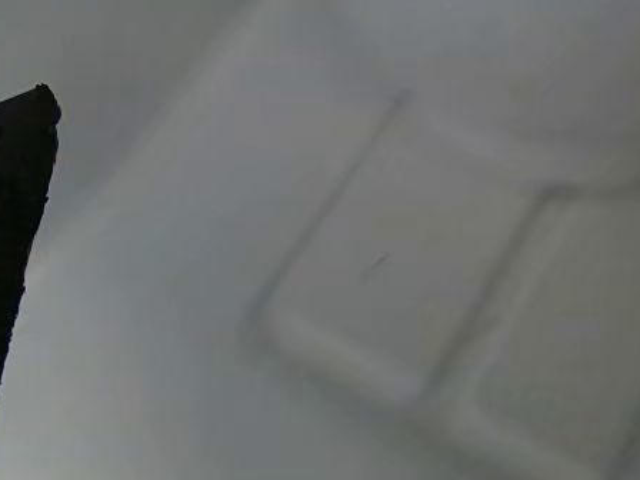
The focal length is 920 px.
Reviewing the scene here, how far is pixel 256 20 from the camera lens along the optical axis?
19.6cm

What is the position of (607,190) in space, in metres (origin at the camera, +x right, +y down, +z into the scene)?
(0.049, -0.009, 0.157)

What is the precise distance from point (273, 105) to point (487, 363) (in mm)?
69

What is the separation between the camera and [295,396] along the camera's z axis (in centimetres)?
15.7

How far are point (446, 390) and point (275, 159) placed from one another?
5.7cm

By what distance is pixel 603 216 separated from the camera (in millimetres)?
156

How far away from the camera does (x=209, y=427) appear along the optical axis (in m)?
0.158

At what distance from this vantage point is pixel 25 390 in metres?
0.170

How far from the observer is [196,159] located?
0.599 ft

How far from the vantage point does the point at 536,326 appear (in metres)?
0.152

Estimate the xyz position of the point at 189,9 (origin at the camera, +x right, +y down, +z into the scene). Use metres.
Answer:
(-0.027, -0.048, 0.187)

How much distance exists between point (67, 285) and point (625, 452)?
0.337ft

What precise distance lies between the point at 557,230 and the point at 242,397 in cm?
6.1

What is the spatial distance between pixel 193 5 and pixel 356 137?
45 mm

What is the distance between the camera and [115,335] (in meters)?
0.170

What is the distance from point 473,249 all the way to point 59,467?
80 millimetres

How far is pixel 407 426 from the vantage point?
0.150m

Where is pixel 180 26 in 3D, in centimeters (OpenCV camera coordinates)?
(-2.9, -4.4, 18.6)
